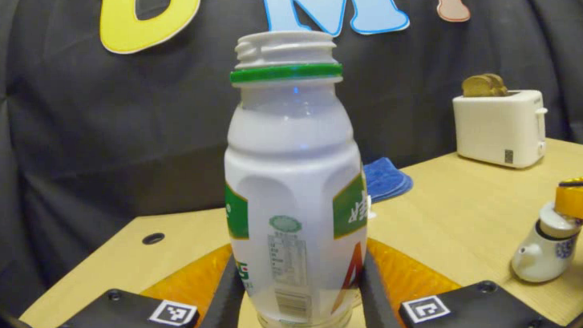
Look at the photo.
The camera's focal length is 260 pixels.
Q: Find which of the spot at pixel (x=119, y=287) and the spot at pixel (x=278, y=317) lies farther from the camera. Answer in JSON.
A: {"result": "spot at pixel (x=119, y=287)"}
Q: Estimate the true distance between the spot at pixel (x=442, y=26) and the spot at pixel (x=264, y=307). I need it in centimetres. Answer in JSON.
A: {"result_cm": 77.9}
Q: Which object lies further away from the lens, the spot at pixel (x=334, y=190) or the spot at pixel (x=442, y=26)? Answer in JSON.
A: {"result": "spot at pixel (x=442, y=26)"}
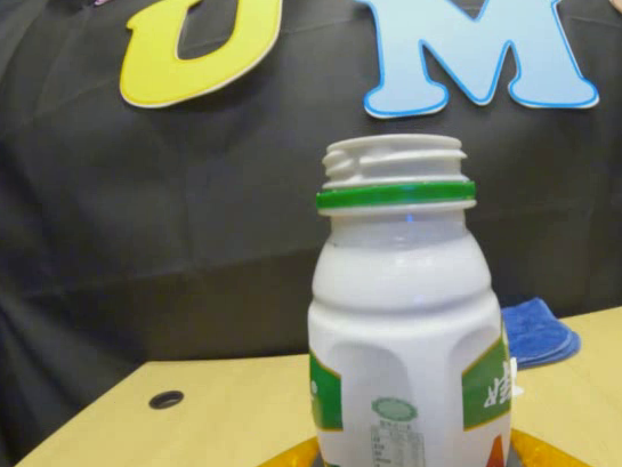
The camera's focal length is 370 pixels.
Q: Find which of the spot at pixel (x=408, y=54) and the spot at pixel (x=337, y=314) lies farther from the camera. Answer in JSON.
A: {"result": "spot at pixel (x=408, y=54)"}
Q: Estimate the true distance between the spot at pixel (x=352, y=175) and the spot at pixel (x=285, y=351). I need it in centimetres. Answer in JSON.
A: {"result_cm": 50.6}
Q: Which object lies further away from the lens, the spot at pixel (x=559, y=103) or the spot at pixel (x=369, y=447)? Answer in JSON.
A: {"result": "spot at pixel (x=559, y=103)"}
